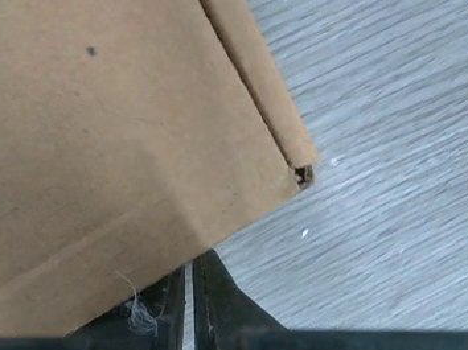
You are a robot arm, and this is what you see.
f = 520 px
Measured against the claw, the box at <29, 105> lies left.
